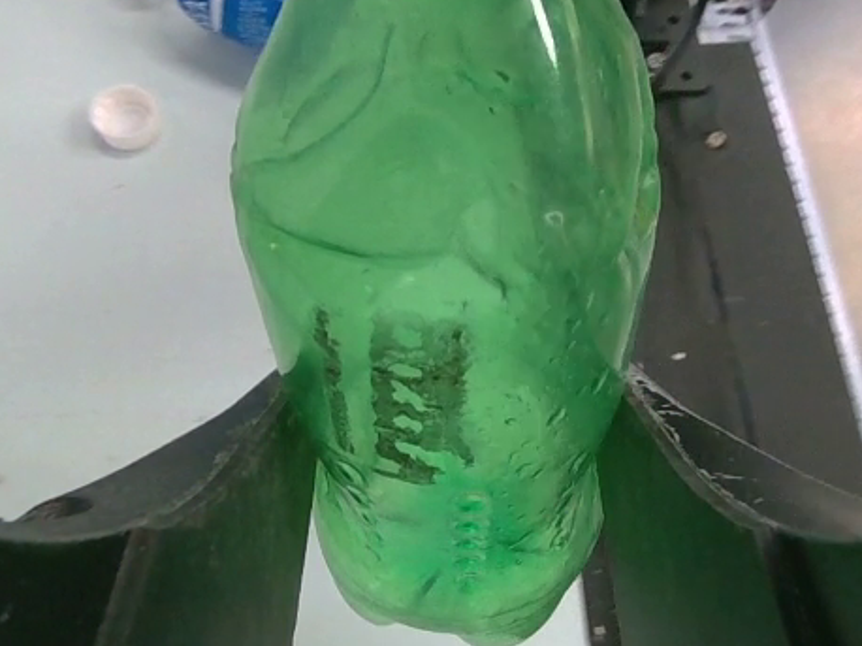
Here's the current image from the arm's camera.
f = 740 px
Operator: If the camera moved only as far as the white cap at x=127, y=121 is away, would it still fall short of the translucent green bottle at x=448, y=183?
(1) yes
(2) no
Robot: (2) no
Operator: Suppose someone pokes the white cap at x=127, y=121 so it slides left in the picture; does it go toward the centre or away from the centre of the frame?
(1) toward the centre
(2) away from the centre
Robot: (2) away from the centre
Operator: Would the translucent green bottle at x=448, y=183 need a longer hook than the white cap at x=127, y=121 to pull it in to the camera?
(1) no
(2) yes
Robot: (1) no
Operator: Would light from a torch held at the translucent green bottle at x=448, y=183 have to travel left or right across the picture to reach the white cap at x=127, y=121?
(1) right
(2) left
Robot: (2) left
